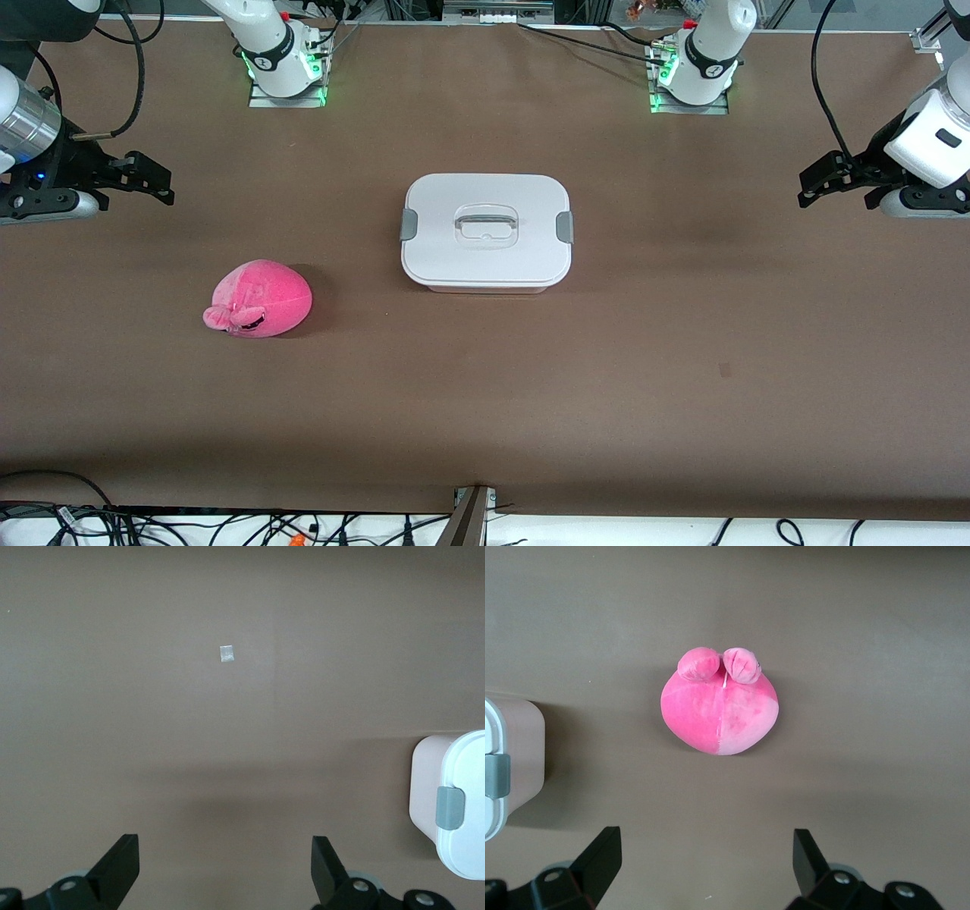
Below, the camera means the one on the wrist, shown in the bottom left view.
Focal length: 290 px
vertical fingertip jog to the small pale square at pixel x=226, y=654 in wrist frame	Up: 17.3 centimetres
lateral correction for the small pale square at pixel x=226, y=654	Left: 2.6 centimetres
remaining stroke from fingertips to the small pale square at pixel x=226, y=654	41.4 centimetres
